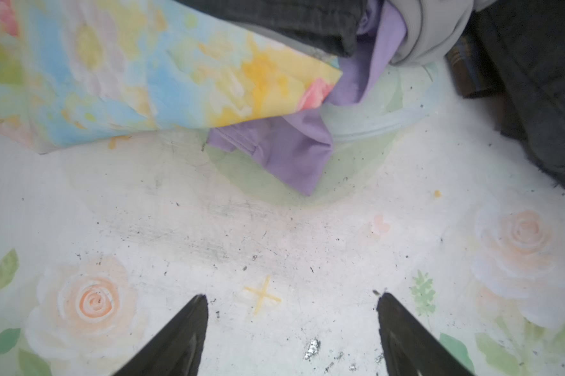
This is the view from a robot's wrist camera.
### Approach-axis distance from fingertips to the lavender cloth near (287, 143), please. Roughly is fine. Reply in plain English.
The lavender cloth near (287, 143) lies ahead of the gripper tips, along the gripper axis, by 5 in.

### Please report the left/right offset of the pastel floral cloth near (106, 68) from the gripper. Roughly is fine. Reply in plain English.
The off-center distance of the pastel floral cloth near (106, 68) from the gripper centerline is 4 in to the left.

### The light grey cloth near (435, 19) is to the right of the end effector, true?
Yep

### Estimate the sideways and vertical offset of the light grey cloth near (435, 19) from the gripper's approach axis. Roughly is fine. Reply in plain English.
To line the gripper up with the light grey cloth near (435, 19) in its own frame, it should move 4 in to the right and 5 in up.

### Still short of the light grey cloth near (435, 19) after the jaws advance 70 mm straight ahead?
Yep

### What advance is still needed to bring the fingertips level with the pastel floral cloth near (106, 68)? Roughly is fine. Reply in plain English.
Moving straight along its axis, the tool tip reaches the level of the pastel floral cloth near (106, 68) after 3 in.

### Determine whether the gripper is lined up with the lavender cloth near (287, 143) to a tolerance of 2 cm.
Nope

